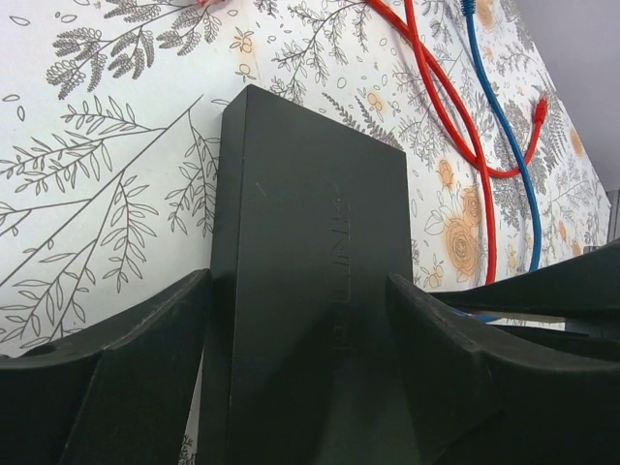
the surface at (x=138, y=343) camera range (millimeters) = 84
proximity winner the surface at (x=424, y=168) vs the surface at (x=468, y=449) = surface at (x=468, y=449)
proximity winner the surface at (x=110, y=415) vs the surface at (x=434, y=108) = surface at (x=110, y=415)
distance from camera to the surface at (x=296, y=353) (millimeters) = 139
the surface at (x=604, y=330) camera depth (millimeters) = 134
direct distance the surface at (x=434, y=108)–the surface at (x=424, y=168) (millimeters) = 55
